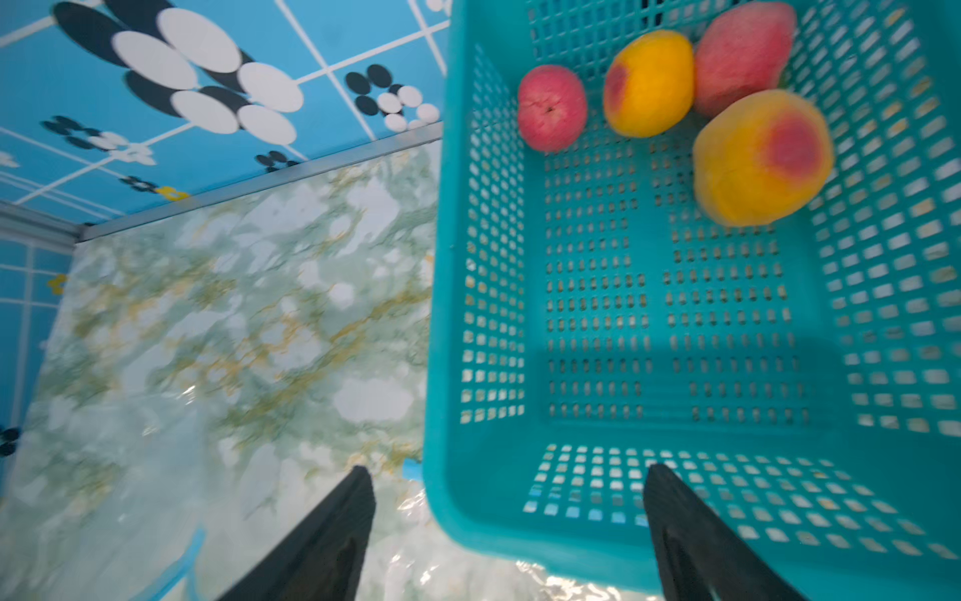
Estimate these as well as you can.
* **left or right from the gripper to the peach at [552, 98]:** Right
* **the teal basket at [638, 336] left/right of gripper:** Right
* **the peach at [552, 98] vertical alignment error from the gripper axis, hand camera:** Up by 98mm
